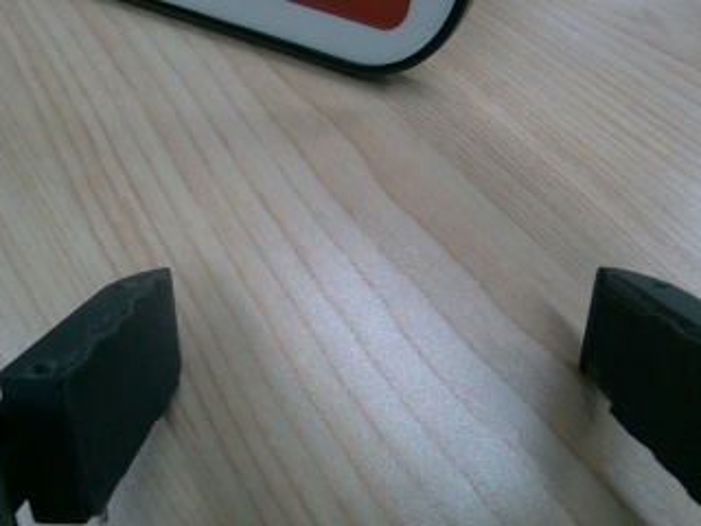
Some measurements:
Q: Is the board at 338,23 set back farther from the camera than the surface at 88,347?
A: Yes.
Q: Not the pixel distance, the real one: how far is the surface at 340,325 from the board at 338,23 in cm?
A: Approximately 8.0 centimetres.
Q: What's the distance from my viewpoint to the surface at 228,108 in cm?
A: Approximately 13.3 centimetres.
